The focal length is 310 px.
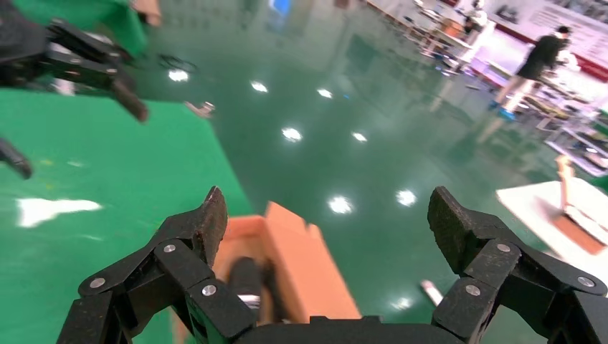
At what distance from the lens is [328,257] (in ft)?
2.39

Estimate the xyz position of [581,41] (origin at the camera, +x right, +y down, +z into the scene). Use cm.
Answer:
(481.0, -235.1, 542.4)

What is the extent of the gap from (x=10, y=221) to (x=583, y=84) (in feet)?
24.38

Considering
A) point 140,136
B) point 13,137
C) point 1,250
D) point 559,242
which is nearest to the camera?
point 1,250

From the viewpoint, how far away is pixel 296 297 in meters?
0.52

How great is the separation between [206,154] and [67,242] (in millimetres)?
342

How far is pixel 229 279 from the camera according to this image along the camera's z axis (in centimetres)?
52.1

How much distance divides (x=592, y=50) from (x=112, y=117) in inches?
290.11

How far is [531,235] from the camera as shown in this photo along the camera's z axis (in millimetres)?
1127

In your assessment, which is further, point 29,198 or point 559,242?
point 559,242

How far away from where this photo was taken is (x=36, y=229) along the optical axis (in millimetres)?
473

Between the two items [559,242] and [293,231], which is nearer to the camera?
[293,231]

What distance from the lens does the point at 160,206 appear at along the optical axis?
1.933 feet

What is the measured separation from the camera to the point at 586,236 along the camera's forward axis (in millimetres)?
1195

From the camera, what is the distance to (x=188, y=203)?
24.40 inches

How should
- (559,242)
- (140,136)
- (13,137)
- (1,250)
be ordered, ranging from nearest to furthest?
1. (1,250)
2. (13,137)
3. (140,136)
4. (559,242)

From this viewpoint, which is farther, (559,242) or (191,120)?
(559,242)

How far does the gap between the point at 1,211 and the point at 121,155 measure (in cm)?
21.4

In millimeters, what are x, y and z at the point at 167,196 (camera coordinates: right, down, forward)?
(-273, 40, 614)

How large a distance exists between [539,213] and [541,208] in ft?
0.20

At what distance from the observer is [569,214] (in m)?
1.25

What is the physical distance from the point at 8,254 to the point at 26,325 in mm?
112

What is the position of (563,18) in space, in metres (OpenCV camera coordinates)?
(4.599, -2.808, 5.530)
